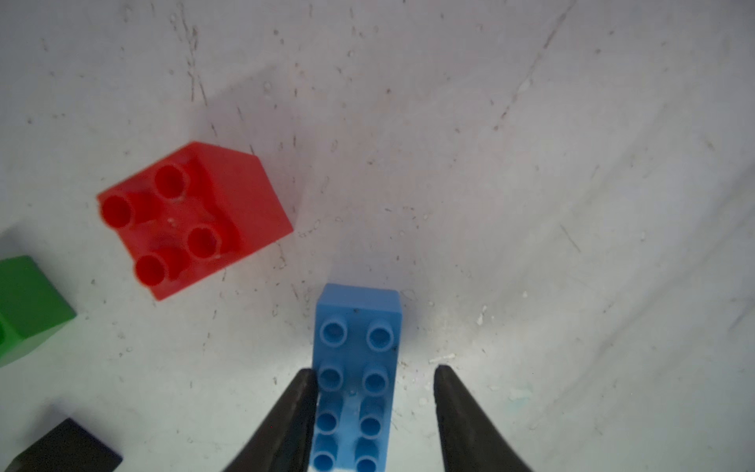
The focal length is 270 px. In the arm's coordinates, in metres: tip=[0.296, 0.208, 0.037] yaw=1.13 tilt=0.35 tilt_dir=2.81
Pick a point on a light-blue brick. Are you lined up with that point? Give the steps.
Light-blue brick: pixel (358, 322)
Where the gripper would land: (374, 382)
Offset right in the picture ≈ -0.006 m
Offset up in the picture ≈ 0.019 m
Picture right, in the arm's axes = (cos(yaw), sin(yaw)) = (cos(1.13), sin(1.13)) = (0.427, 0.904)
Picture up, in the arm's axes = (-sin(yaw), cos(yaw)) = (-0.904, 0.427)
Move = offset right * picture right + offset up * picture up = -0.006 * (0.427, 0.904) + 0.019 * (-0.904, 0.427) = (-0.020, 0.003) m
New position = tip + move = (0.296, 0.208) + (-0.020, 0.003) = (0.276, 0.211) m
Length of the move = sqrt((-0.020)^2 + 0.003^2) = 0.02022 m
Lined up (within 0.02 m)? 0.02022 >= 0.02, so no
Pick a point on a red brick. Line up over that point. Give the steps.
Red brick: pixel (191, 221)
Where the gripper would land: (374, 382)
Offset right in the picture ≈ -0.050 m
Offset up in the picture ≈ 0.055 m
Picture right, in the arm's axes = (cos(yaw), sin(yaw)) = (cos(1.13), sin(1.13)) = (0.427, 0.904)
Picture up, in the arm's axes = (-sin(yaw), cos(yaw)) = (-0.904, 0.427)
Move = offset right * picture right + offset up * picture up = -0.050 * (0.427, 0.904) + 0.055 * (-0.904, 0.427) = (-0.071, -0.022) m
New position = tip + move = (0.296, 0.208) + (-0.071, -0.022) = (0.225, 0.186) m
Length of the move = sqrt((-0.071)^2 + (-0.022)^2) = 0.074 m
Already lined up (within 0.02 m)? 0.074 >= 0.02, so no
